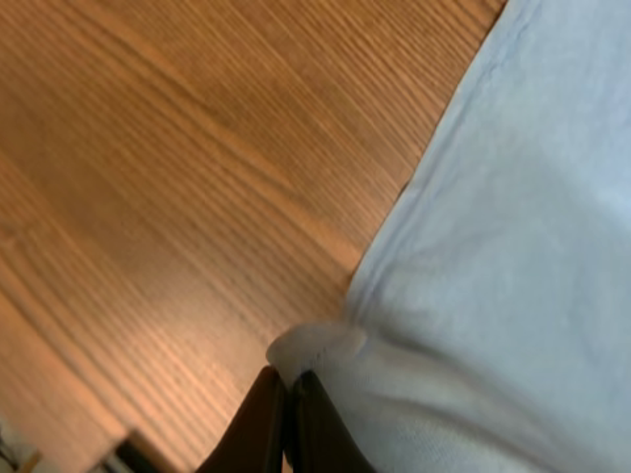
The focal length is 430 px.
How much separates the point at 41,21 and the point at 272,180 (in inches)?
7.01

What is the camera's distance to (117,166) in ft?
0.87

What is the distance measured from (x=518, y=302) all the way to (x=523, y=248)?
33 millimetres

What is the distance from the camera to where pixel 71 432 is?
289 millimetres

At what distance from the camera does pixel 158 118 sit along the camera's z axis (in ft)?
0.85

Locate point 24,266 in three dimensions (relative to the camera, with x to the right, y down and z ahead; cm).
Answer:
(-19.8, 2.0, 27.6)

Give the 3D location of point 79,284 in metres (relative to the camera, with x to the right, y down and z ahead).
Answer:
(-0.158, 0.032, 0.276)

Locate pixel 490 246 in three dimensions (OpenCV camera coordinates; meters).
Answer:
(0.104, 0.006, 0.261)

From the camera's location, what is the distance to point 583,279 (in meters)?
0.26

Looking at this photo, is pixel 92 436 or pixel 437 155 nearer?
pixel 437 155

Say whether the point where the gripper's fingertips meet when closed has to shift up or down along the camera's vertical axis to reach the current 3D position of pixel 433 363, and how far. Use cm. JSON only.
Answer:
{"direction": "down", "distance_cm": 4.4}

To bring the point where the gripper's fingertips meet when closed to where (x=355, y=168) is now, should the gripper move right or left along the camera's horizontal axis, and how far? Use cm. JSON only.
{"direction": "right", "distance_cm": 3.0}

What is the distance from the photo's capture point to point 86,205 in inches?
10.61

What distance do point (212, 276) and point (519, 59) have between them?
8.77 inches

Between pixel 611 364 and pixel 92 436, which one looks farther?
pixel 92 436

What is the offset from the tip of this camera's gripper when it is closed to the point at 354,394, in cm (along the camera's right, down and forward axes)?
(3.1, 6.6, 17.6)

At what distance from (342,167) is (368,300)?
0.08m

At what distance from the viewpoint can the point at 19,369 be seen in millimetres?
285

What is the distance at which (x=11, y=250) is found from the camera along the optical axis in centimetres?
27.6

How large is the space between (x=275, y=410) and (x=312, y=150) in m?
0.20

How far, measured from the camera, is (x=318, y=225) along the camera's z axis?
0.867 feet

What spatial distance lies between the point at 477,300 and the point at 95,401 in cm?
26.2

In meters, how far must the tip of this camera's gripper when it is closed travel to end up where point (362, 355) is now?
0.18

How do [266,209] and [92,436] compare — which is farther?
[92,436]

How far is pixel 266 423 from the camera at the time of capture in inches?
2.65
